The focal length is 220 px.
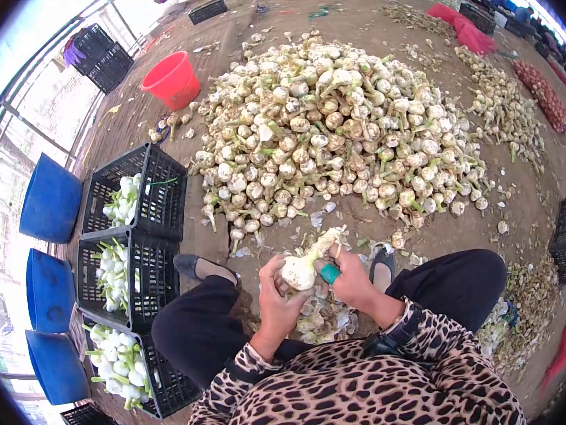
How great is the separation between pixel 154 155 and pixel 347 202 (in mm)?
667

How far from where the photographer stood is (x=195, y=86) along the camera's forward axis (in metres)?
0.84

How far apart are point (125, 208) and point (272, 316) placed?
64.2 centimetres

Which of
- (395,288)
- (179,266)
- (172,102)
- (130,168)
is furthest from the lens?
(172,102)

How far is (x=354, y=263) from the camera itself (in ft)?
0.99

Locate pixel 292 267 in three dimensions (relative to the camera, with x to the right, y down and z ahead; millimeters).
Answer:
(14, 80, 312)

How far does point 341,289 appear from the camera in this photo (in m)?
0.29

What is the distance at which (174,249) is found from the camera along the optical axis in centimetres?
65.8

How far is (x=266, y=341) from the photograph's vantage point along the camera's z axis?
0.953 feet

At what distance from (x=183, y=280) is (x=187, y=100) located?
779 mm

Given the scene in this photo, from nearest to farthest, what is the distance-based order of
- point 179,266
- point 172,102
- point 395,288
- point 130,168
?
1. point 395,288
2. point 179,266
3. point 130,168
4. point 172,102

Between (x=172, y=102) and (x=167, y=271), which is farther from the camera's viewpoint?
(x=172, y=102)

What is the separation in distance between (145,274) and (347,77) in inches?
31.29

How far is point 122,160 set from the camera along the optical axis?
0.61 metres

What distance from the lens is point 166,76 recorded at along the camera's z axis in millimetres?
716

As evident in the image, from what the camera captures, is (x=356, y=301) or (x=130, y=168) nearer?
(x=356, y=301)

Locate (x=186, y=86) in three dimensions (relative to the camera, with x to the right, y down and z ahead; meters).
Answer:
(-0.436, -0.564, 0.788)

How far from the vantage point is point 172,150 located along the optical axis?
2.718 ft

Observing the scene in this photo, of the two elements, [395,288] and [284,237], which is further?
[284,237]

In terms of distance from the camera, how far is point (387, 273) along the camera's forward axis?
2.000ft

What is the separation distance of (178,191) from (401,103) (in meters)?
0.81

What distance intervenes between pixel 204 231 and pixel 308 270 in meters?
0.49

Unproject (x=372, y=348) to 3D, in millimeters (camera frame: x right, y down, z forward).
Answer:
(148, 225, 287)
